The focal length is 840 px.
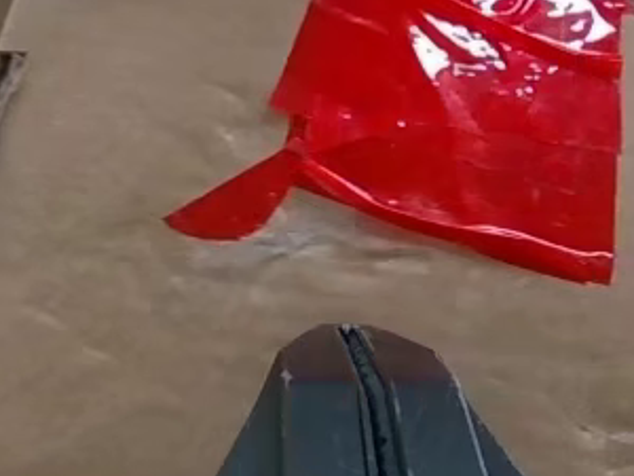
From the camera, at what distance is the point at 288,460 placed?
0.210ft

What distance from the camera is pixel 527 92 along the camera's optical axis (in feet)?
0.411

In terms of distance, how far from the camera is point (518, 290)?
0.356ft

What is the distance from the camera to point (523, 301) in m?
0.108

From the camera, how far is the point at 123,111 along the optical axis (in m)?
0.119

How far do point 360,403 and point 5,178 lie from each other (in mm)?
64

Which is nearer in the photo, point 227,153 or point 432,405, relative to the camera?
point 432,405

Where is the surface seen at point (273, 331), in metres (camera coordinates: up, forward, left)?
(-0.012, 0.103, 0.006)

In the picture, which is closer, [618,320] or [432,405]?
[432,405]

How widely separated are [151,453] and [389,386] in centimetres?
3.2

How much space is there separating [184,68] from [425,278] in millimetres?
47

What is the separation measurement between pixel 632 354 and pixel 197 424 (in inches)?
2.17

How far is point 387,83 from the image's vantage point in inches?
4.86

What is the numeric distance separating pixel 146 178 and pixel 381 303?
0.119ft

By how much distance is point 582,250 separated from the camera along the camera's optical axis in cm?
11.2

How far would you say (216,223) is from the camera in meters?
0.111

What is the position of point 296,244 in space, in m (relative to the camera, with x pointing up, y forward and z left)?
(-0.001, 0.110, 0.003)

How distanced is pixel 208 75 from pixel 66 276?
0.123ft

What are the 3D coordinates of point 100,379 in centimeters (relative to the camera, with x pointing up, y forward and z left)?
(-1.7, 9.8, 2.6)

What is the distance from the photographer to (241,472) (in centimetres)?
6.8

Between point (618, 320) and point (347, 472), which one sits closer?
point (347, 472)
